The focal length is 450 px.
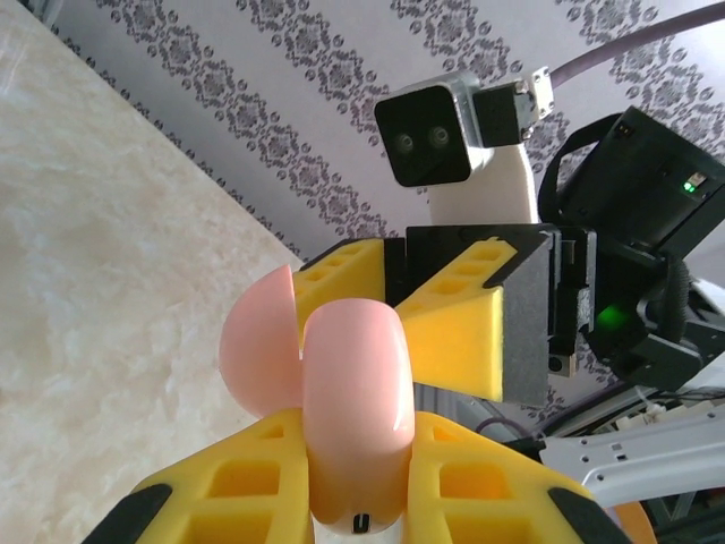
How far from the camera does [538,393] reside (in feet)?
0.490

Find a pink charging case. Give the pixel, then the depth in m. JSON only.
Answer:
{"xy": [352, 409], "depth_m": 0.072}

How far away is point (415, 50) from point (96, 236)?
0.422 metres

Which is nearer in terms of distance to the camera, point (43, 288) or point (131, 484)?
point (131, 484)

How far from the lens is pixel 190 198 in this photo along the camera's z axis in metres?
0.540

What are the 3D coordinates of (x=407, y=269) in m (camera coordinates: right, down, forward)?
(0.024, -0.003, 0.209)

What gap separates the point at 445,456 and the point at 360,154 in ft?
1.924

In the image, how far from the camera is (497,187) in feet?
0.635

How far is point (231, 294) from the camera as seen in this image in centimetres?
49.0

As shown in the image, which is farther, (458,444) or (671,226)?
(671,226)

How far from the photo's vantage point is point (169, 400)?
35.9 cm

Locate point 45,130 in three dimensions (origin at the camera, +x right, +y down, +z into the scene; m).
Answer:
(-0.308, -0.144, 0.439)

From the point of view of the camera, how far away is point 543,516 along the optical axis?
2.22 inches

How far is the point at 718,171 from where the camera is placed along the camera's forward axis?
0.196 meters

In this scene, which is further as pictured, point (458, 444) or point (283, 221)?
point (283, 221)

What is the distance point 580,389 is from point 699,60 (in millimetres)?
500

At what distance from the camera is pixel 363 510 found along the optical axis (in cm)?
7.4

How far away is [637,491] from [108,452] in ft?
1.391
